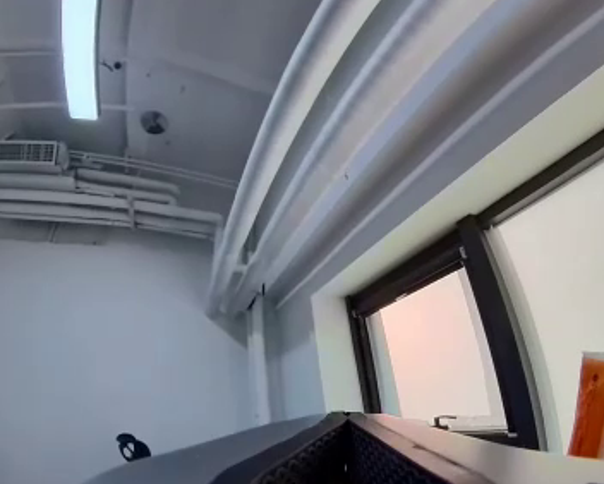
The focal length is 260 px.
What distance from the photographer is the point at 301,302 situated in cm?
171.5

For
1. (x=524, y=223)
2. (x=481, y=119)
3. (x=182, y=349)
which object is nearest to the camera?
(x=481, y=119)

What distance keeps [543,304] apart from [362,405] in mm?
1111

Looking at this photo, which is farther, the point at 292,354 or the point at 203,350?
the point at 203,350

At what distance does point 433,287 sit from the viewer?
1.132 m

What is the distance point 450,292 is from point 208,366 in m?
1.991

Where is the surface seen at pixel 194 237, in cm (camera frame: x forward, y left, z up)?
(262.3, 108.9, 6.1)

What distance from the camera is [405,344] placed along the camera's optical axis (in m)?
1.234

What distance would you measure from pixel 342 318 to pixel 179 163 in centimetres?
202.3

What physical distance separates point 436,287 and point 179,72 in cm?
216.7

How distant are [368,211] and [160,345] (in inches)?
77.50

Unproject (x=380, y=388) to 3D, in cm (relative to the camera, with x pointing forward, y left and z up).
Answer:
(130.1, -44.0, -84.8)

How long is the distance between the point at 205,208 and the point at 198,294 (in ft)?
2.570

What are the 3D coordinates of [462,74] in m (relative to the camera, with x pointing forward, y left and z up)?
(0.674, -0.476, 0.551)

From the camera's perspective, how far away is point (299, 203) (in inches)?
43.58

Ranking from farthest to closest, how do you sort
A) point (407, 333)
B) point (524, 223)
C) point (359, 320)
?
1. point (359, 320)
2. point (407, 333)
3. point (524, 223)

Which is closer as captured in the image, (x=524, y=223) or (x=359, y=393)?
(x=524, y=223)

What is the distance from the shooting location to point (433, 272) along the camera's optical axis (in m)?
1.080

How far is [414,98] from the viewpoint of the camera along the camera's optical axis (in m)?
0.798

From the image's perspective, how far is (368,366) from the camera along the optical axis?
54.34 inches

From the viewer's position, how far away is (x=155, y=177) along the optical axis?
2.292m

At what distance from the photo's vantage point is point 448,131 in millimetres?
803

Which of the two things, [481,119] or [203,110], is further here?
[203,110]
